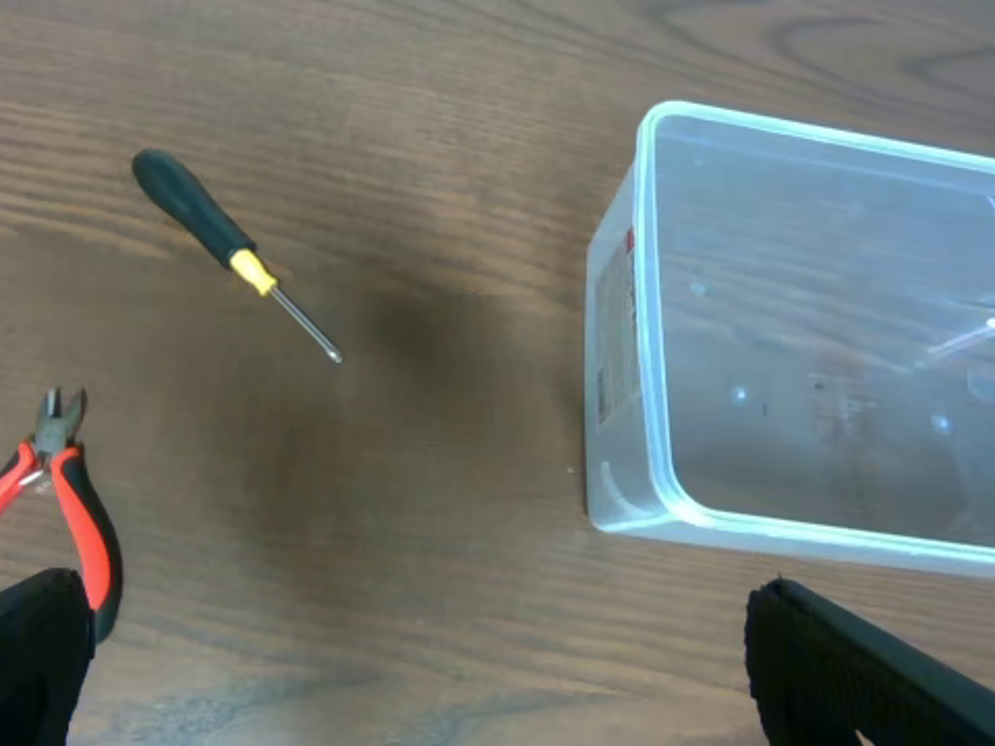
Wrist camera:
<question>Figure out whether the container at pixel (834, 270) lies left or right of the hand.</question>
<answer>right</answer>
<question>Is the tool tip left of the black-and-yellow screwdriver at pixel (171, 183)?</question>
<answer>no</answer>
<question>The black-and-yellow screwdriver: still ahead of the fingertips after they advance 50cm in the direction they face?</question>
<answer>no</answer>
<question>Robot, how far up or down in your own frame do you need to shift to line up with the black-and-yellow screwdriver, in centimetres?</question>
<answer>up 0.8</answer>
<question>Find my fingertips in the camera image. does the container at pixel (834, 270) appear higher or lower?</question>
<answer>higher</answer>
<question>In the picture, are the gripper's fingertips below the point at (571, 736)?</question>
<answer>no</answer>
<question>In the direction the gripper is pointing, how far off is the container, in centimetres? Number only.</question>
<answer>31.0</answer>
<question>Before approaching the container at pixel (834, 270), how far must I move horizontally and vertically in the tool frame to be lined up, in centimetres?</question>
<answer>right 24.3 / down 4.6</answer>
